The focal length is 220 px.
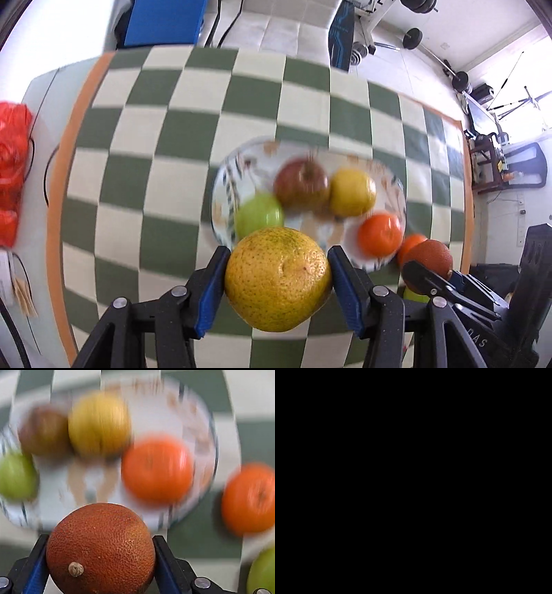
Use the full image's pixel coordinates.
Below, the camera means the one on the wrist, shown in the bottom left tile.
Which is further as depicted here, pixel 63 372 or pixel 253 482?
pixel 63 372

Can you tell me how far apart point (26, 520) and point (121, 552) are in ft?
0.561

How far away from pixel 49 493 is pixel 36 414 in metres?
0.089

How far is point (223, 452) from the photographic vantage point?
0.204 meters

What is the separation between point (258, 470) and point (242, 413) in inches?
2.90

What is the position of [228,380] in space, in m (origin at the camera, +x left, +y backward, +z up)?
(-0.106, -0.214, 0.112)

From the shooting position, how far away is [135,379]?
239 millimetres

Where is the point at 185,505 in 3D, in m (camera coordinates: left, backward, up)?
(-0.042, -0.187, -0.020)

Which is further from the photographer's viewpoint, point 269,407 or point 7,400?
point 7,400

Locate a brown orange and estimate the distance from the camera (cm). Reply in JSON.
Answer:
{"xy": [101, 555], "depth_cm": 8.6}

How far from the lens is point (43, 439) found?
182 millimetres

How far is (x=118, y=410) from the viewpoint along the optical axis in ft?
0.552

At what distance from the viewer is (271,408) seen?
0.197m

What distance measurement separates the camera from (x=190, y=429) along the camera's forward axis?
0.670 feet

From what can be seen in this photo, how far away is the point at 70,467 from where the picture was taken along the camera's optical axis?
0.230m

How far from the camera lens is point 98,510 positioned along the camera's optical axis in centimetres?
10.1

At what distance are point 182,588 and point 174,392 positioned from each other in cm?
18.2

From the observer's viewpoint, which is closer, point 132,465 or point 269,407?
point 132,465
